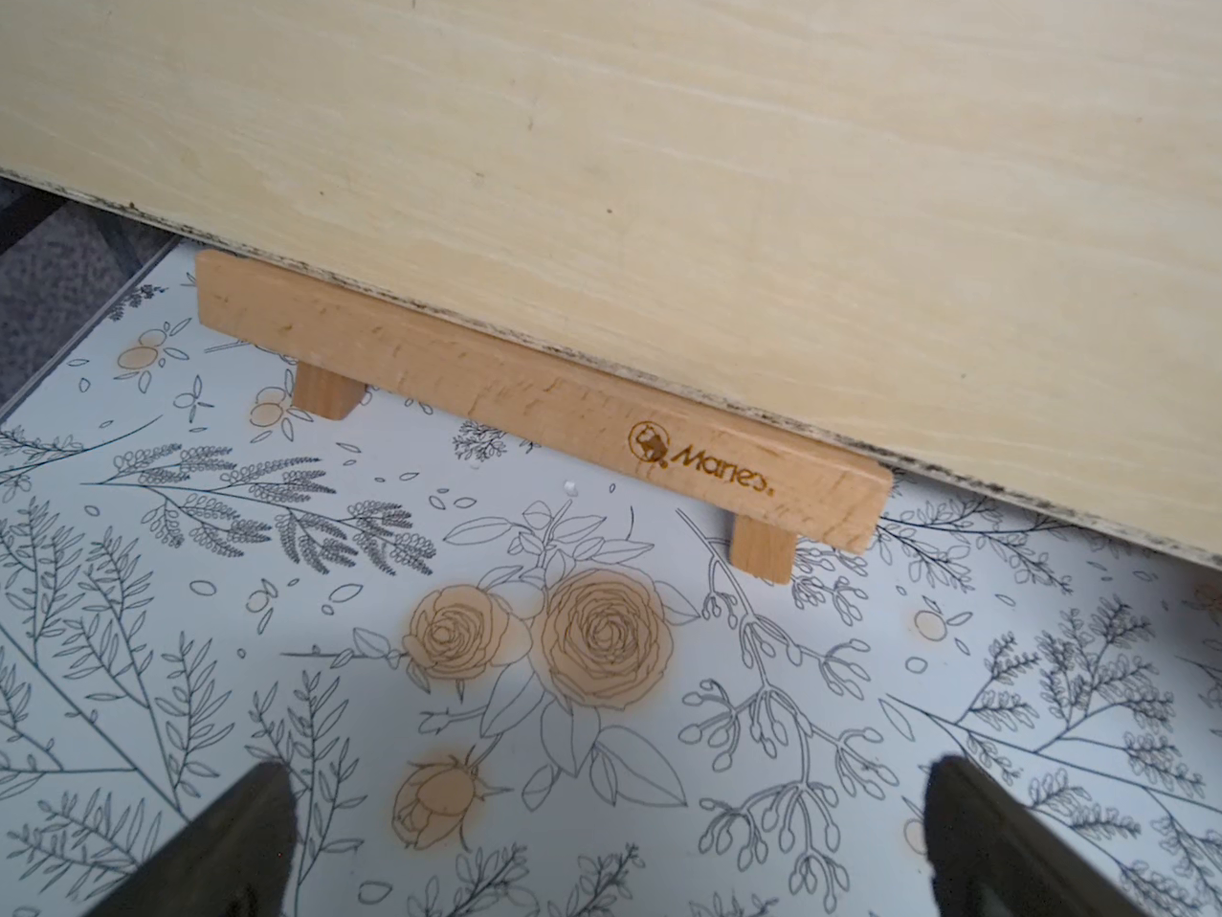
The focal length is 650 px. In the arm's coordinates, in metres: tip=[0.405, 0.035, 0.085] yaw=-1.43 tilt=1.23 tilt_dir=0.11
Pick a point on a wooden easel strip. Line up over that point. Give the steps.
Wooden easel strip: at (788, 480)
Spot straight below the gripper: (585, 886)
Error right in the picture ≈ 0.046 m
Error up in the picture ≈ 0.067 m
Picture right, in the arm's axes = (cos(yaw), sin(yaw)) = (cos(-1.43), sin(-1.43)) = (0.140, -0.990)
Picture up, in the arm's axes = (-sin(yaw), cos(yaw)) = (0.990, 0.140)
Move = error right × picture right + error up × picture up = 0.046 × (0.140, -0.990) + 0.067 × (0.990, 0.140) = (0.073, -0.036) m
Goal = tip + move = (0.405, 0.035) + (0.073, -0.036) = (0.478, -0.001) m
Length of the move = √(0.073² + (-0.036)²) = 0.081 m
Already lined up (within 0.02 m)? 0.081 ≥ 0.02, so no
